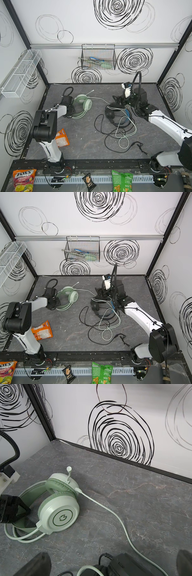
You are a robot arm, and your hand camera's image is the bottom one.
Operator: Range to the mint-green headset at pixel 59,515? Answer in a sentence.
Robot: I'd say 358 mm.
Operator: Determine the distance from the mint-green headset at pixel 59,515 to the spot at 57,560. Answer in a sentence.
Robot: I'd say 104 mm.
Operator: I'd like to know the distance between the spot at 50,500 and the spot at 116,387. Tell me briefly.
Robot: Straight line: 379 mm.
